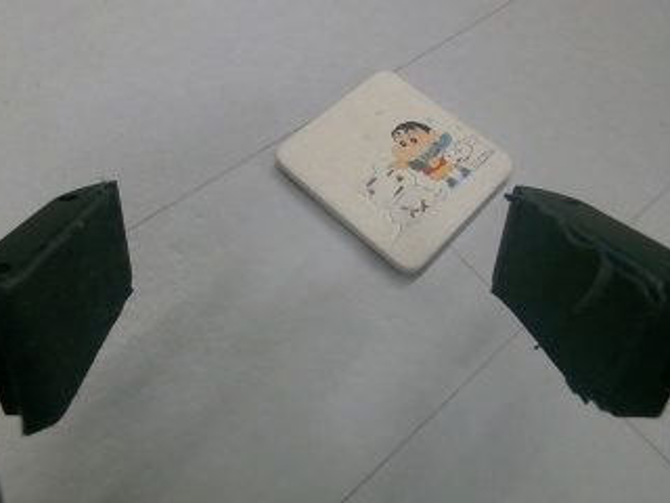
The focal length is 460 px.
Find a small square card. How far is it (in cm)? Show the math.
Position in the image: (400, 170)
Opposite edges: (331, 109), (464, 221)
Size in the image = √((464 - 331)² + (221 - 109)²) = 174 px
Actual size ≈ 5.6 cm
Depth = focal length · actual size / size in the image = 460 · 5.6 / 174 = 14.8 cm
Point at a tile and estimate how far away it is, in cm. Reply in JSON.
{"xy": [524, 445], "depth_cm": 11.4}
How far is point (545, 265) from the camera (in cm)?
8.1
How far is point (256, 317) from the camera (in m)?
0.12
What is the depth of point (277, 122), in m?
0.16
